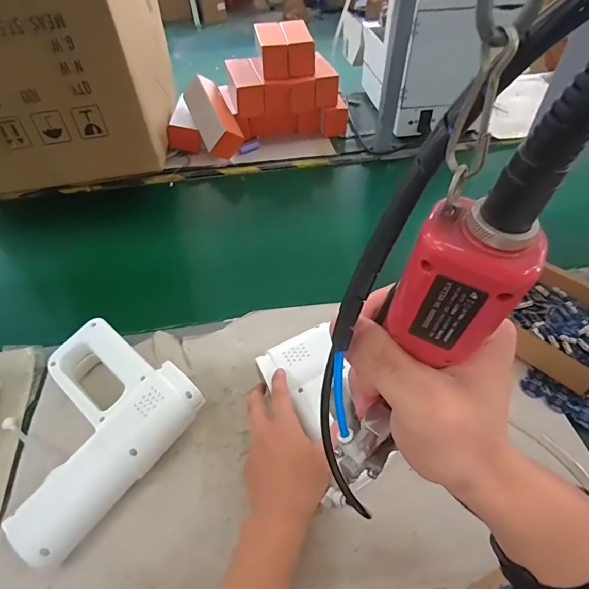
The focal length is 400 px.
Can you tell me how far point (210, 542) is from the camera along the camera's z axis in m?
0.399

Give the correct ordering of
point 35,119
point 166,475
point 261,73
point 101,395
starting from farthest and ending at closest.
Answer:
point 261,73, point 35,119, point 101,395, point 166,475

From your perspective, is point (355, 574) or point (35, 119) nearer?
point (355, 574)

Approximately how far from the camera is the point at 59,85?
0.651 metres

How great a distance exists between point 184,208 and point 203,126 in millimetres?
179

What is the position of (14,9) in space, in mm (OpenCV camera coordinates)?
(-410, -418, 586)

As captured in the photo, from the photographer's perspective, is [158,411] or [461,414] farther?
[158,411]

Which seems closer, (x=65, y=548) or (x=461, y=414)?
(x=461, y=414)

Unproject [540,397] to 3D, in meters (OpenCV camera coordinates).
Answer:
(0.304, 0.127, 0.495)

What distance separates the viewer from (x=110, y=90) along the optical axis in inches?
26.44

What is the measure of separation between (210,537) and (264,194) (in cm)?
71.7

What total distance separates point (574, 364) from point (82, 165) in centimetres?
83.1

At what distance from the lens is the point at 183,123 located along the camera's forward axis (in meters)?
0.878

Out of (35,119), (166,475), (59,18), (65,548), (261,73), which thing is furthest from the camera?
(261,73)

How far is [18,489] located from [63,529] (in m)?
0.107

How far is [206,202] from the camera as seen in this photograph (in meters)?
0.908

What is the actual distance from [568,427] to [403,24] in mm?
711

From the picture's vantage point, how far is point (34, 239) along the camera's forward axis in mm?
821

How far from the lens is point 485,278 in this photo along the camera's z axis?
12.9cm

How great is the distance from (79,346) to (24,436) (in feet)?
0.378

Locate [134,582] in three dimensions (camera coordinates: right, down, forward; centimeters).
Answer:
(-15.1, 27.1, 37.6)

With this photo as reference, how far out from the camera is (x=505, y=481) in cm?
19.0

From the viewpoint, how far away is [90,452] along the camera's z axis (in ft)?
1.311
